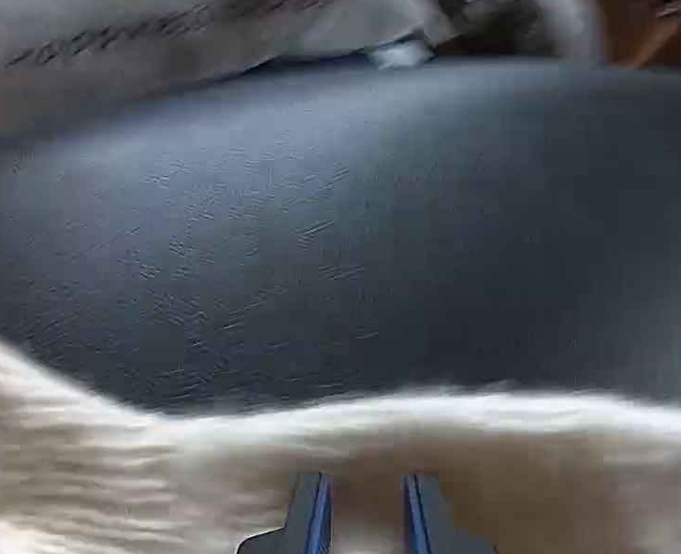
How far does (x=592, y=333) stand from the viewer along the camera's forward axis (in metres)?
0.226

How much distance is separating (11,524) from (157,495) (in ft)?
0.127

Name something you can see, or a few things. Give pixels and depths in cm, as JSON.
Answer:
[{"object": "black bench", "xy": [379, 222], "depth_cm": 22.0}]

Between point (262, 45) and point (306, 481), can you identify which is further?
point (262, 45)

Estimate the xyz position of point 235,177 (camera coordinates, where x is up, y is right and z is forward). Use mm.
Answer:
(37, -39, 210)

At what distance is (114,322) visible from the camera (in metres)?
0.167

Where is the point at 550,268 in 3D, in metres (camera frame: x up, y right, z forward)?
(0.005, 0.090, 0.238)

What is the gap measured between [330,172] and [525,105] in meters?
0.143

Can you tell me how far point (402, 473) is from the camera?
0.435ft

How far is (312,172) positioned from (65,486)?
0.147 meters

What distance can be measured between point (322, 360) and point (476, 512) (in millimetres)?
70

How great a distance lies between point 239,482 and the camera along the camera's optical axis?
12.7 cm

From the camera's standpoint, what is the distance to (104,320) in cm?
16.6

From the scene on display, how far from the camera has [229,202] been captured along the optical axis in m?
0.203

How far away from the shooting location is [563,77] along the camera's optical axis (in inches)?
13.42

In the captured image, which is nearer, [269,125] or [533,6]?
[269,125]

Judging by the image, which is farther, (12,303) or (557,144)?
(557,144)

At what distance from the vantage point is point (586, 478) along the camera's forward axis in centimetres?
13.3
